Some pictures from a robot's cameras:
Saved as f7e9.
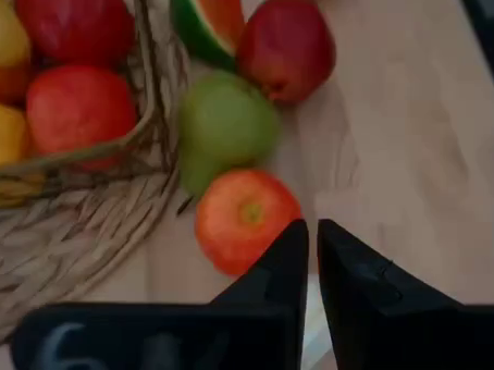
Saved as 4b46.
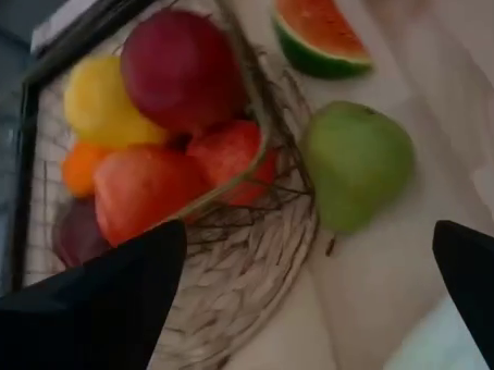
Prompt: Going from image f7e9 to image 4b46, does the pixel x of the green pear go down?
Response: No.

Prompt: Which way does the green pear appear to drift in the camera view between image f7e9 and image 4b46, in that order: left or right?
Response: Right.

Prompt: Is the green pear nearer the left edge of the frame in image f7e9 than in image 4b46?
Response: Yes.

